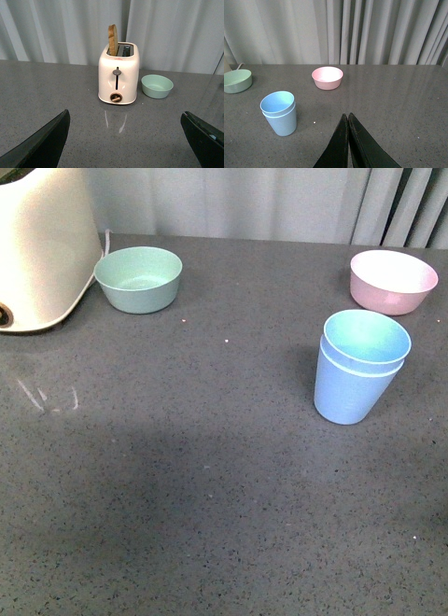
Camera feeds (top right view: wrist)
length the stacked blue cups at (279,113) please
[centimetres] Roughly is fine. Answer in JSON.
=> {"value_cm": 11}
What's the depth of the stacked blue cups at (279,113) in this frame? [centimetres] Roughly is fine. Answer in JSON.
=> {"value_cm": 30}
